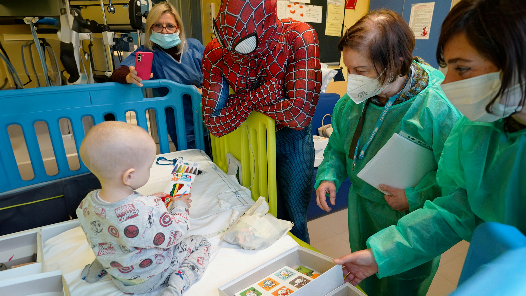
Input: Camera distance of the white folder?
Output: about 84.9 centimetres
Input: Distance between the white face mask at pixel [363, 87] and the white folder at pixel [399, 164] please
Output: about 21.0 centimetres
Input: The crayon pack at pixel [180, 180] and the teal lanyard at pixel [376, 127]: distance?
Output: about 57.8 centimetres
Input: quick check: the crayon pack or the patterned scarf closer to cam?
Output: the patterned scarf
